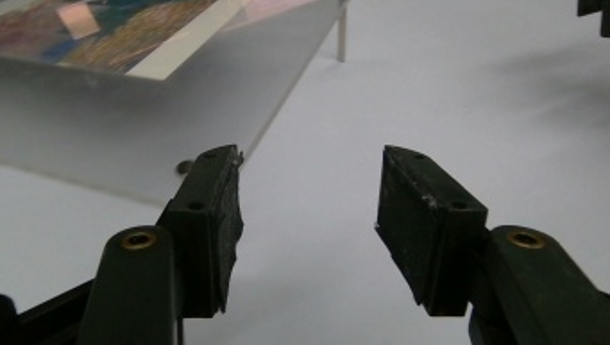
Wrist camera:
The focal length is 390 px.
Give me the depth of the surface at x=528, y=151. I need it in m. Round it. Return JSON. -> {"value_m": 0.28}
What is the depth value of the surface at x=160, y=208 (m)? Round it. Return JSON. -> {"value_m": 0.20}
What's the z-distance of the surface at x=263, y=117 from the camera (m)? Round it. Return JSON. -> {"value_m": 0.26}
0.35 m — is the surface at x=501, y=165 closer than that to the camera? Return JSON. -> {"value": true}
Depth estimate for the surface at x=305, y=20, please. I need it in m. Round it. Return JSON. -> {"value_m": 0.37}
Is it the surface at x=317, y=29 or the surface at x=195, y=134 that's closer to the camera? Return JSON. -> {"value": "surface at x=195, y=134"}
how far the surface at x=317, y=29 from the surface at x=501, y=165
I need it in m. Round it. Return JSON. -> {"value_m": 0.20}
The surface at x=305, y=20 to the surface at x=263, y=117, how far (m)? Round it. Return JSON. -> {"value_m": 0.15}
